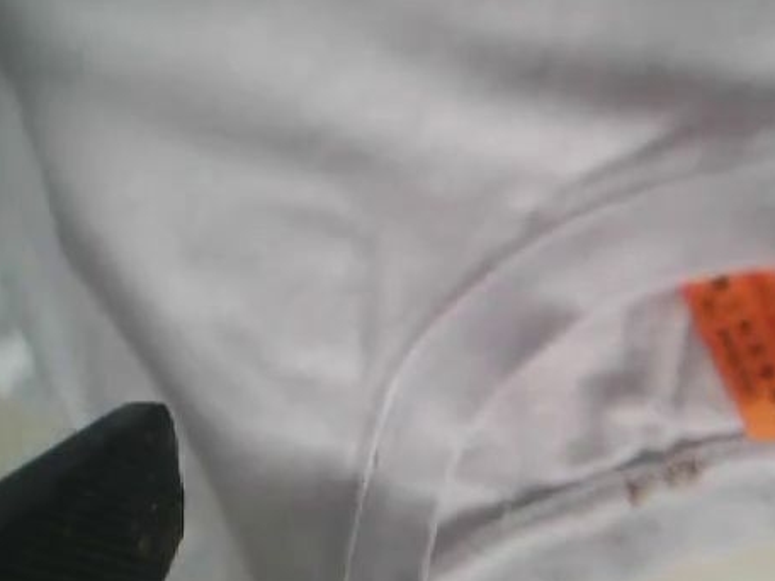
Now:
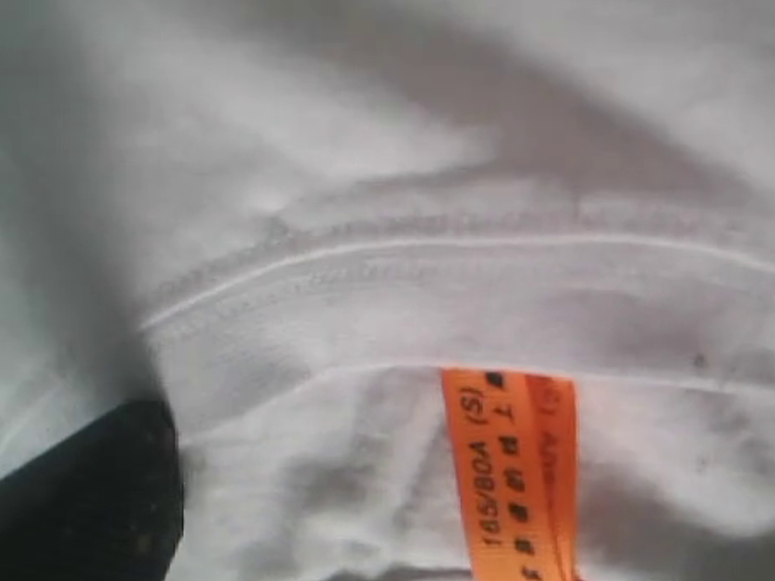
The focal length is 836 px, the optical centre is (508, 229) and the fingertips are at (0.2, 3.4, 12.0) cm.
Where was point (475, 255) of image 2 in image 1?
[682, 199]
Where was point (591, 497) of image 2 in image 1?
out of view
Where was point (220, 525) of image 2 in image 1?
[544, 432]
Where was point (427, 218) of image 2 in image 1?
[641, 182]
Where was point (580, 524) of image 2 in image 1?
out of view
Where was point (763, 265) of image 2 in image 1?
out of view
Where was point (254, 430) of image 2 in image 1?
[554, 360]
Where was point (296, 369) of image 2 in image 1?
[573, 311]
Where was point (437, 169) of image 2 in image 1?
[638, 149]
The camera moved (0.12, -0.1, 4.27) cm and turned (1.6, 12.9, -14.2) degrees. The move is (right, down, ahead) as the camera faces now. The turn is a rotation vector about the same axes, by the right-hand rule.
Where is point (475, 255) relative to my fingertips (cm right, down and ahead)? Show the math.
Same point in image 1: (682, 199)
Lens distortion: small
Corrected for the turn = (682, 199) rotated by (-1.6, -12.9, 14.2) degrees = (492, 242)
Shift in x = 492 - 475 = 17 px
Pixels from centre = 492 - 508 = -16 px
Depth = (focal length × move right - pixels from centre × move ahead) / shift = (836 × 0.12 - (-16) × 4.27) / 17 = (100.32 - (-68.32)) / 17 = 168.64 / 17 = 9.9 cm
Right of the camera = (x - centre x) × depth / focal length = (475 - 508) × 9.9 / 836 = -0.4 cm
Down from the camera = (y - centre y) × depth / focal length = (255 - 229) × 9.9 / 836 = 0.3 cm
From the fingertips = (right, down, depth) - fingertips = (-0.4, 0.3, 9.9) - (0.2, 3.4, 12.0) = (-0.6, -3.1, -2.1) cm
Would closing now pinch that exact spot? no
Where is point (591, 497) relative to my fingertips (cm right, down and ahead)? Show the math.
Same point in image 1: out of view, so can't triangulate
Depth by eye ≈ 11.5 cm
Right of the camera = (x - centre x) × depth / focal length = (591 - 508) × 11.5 / 836 = 1.1 cm
Down from the camera = (y - centre y) × depth / focal length = (497 - 229) × 11.5 / 836 = 3.7 cm
From the fingertips = (right, down, depth) - fingertips = (1.1, 3.7, 11.5) - (0.2, 3.4, 12.0) = (0.9, 0.3, -0.5) cm
Would closing now pinch that exact spot? yes
